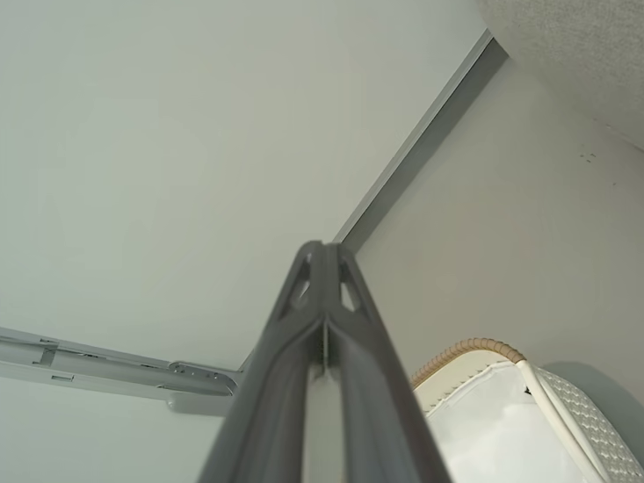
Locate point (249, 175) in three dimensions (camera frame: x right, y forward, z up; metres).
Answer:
(-0.128, 0.767, 0.118)

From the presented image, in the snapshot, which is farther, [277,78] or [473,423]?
[277,78]

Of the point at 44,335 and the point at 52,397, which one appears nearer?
the point at 52,397

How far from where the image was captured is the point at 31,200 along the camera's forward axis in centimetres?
70.5

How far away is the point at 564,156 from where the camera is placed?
23.60 inches

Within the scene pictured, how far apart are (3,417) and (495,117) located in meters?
0.982

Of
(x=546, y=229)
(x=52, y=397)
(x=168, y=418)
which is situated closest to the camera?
(x=546, y=229)

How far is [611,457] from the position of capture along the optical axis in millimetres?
352

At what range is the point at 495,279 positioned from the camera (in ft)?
2.057

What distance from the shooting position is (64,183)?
70.2 centimetres

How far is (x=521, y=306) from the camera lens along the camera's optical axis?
578 millimetres

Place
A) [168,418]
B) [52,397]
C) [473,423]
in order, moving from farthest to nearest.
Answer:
[168,418] > [52,397] > [473,423]

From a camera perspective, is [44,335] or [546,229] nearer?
[546,229]

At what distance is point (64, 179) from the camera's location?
69.8 cm

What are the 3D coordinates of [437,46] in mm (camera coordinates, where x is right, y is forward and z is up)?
(182, 701, 311)

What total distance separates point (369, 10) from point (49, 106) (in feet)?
1.616

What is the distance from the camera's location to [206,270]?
2.876 ft

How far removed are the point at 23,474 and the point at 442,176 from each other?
2.851ft

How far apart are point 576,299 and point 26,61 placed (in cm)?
78.2

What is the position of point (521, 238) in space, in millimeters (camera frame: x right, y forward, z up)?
(279, 614, 5)

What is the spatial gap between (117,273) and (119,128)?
0.303m

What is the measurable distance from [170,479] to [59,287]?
427 mm

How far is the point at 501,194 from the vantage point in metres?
0.671
